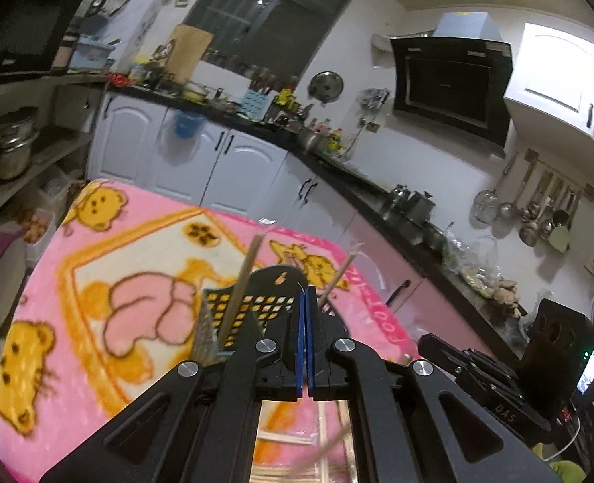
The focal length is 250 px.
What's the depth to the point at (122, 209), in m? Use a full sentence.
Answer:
Looking through the camera, the point at (122, 209) is about 0.443 m away.
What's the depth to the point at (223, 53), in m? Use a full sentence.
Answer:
Looking through the camera, the point at (223, 53) is about 1.492 m away.
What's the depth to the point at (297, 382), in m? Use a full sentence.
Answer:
Looking through the camera, the point at (297, 382) is about 0.066 m away.
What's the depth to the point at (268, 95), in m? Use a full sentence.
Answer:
Looking through the camera, the point at (268, 95) is about 1.752 m away.
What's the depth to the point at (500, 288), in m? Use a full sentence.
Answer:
Looking through the camera, the point at (500, 288) is about 0.594 m away.
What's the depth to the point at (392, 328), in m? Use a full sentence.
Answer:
Looking through the camera, the point at (392, 328) is about 0.569 m away.
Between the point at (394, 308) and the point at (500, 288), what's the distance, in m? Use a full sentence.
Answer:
The direct distance between the point at (394, 308) and the point at (500, 288) works out to 0.383 m.
